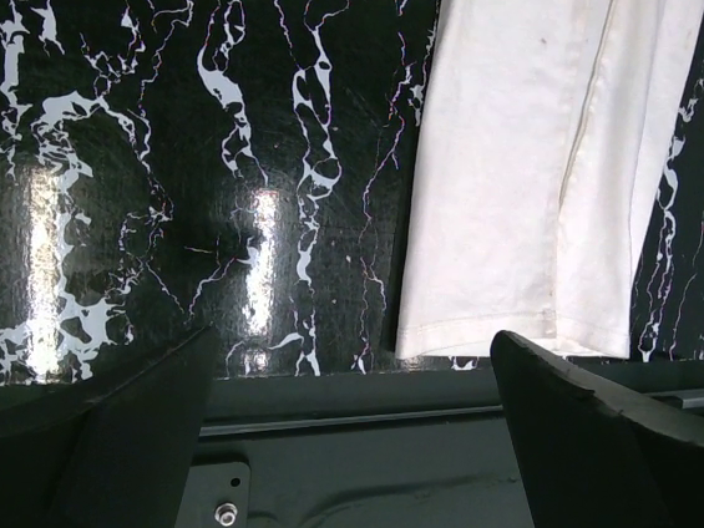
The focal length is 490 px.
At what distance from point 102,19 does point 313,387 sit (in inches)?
9.75

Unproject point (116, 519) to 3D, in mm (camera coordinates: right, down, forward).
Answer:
(-43, 47, 87)

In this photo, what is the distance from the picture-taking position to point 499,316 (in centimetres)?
37.2

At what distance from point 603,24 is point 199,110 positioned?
0.306 m

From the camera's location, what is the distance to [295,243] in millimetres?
310

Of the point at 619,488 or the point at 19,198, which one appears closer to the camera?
the point at 619,488

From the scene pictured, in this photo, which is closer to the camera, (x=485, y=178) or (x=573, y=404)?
(x=573, y=404)

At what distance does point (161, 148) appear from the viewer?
0.898 feet

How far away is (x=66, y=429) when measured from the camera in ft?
0.236

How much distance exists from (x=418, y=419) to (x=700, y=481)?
32.2cm

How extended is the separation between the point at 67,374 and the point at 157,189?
11.6 centimetres

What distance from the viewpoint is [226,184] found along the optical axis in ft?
0.949

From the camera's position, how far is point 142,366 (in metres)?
0.104

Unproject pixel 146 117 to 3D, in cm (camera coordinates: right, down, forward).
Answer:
(-11.2, -8.0, 26.8)

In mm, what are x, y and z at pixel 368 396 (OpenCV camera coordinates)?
(12, 96, 349)

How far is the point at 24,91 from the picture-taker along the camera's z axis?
247 millimetres

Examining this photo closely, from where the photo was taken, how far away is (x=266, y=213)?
0.986 feet

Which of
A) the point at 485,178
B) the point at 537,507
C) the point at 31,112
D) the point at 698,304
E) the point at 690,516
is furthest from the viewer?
the point at 698,304

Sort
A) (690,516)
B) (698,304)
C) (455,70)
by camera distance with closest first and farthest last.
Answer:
(690,516) < (455,70) < (698,304)

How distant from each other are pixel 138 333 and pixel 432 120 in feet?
0.754

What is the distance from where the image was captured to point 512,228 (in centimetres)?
36.5

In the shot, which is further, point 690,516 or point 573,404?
point 573,404

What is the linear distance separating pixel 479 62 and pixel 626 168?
161mm
